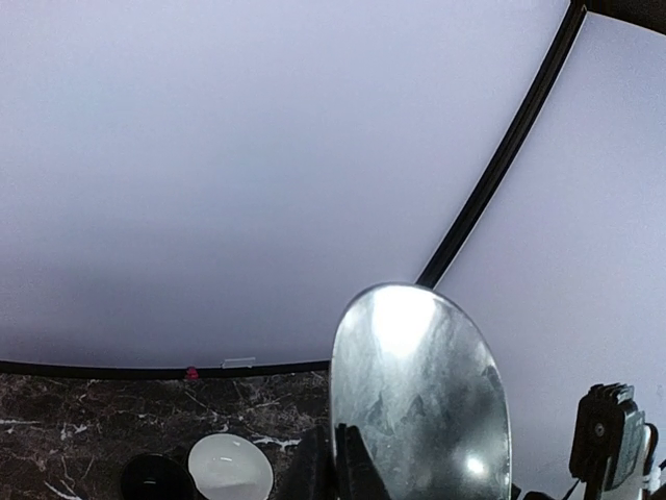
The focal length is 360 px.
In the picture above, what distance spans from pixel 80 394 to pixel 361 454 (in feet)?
1.701

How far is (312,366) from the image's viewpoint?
71.6 centimetres

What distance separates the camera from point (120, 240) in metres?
0.391

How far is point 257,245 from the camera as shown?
50.2 centimetres

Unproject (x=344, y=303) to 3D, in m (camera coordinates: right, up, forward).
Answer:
(0.038, -0.100, 0.681)

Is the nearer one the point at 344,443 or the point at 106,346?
the point at 344,443

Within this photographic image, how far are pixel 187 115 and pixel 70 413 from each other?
1.395ft

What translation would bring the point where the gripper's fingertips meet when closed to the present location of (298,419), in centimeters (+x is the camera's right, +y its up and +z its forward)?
(-4.9, -23.7, 48.2)

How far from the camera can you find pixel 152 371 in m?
0.515

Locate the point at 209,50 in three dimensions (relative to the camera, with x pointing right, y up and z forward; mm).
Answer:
(-121, 211, 322)

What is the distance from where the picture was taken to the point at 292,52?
0.366m

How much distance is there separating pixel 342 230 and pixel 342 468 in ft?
1.653

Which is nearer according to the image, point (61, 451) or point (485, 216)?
point (61, 451)

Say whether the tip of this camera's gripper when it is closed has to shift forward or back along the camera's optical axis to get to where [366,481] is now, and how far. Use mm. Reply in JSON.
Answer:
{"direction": "back", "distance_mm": 29}

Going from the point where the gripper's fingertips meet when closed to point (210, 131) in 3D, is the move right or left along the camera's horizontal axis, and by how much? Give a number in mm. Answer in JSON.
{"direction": "left", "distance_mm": 132}

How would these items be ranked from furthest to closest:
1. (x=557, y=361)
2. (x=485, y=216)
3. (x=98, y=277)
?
1. (x=485, y=216)
2. (x=557, y=361)
3. (x=98, y=277)

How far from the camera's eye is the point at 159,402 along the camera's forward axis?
473 millimetres

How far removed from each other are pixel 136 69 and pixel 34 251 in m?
0.248

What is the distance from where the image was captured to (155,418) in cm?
44.7

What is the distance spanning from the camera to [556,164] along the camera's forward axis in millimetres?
568

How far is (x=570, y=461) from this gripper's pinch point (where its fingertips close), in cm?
15.5

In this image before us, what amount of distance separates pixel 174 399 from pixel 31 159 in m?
0.396

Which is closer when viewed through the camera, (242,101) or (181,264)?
(242,101)

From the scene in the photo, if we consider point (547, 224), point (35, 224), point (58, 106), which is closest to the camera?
point (58, 106)

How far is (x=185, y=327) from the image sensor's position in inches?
20.55

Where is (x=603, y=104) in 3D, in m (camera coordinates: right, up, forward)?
(0.522, 0.275, 0.489)

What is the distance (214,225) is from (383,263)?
0.337m
